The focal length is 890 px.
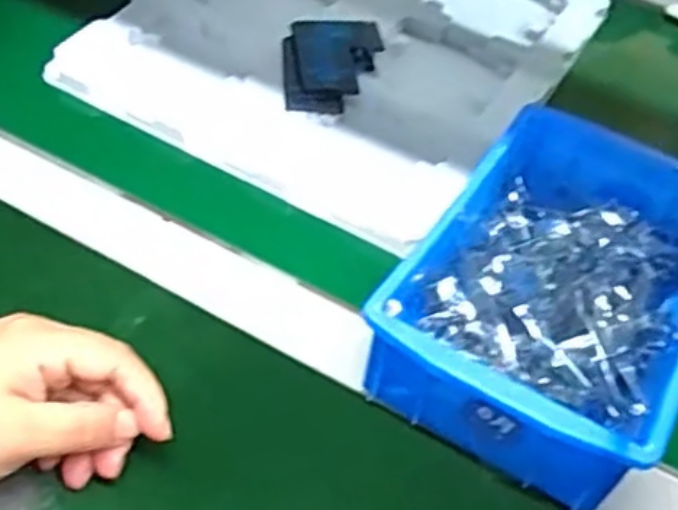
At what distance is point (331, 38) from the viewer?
609mm

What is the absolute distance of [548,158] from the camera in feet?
1.668

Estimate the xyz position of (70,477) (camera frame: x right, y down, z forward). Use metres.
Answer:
(-0.115, 0.095, 0.369)

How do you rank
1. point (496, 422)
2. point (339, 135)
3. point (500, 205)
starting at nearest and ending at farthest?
1. point (496, 422)
2. point (500, 205)
3. point (339, 135)

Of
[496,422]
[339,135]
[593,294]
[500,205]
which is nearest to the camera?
[496,422]

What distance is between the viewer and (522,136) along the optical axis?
507mm

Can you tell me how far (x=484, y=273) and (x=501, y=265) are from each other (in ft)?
0.038

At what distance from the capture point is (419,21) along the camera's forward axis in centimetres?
65.5

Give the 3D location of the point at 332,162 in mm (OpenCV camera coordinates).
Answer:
(-4, -56, 547)

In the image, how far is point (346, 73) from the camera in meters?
0.584

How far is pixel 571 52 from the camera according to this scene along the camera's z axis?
25.57 inches

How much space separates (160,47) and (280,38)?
0.083 metres

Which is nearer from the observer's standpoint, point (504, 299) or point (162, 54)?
point (504, 299)

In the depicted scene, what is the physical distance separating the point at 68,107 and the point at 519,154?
0.945 ft

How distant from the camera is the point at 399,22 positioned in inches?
25.47

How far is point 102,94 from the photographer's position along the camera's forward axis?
0.568 m

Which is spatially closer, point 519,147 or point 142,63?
point 519,147

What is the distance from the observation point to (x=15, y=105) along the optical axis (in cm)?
57.6

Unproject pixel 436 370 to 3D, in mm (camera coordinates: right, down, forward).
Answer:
(41, 49, 378)

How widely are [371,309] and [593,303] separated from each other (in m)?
0.116

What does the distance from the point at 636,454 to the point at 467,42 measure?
1.218 feet

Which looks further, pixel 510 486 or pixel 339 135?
pixel 339 135

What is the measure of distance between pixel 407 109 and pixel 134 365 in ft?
0.958
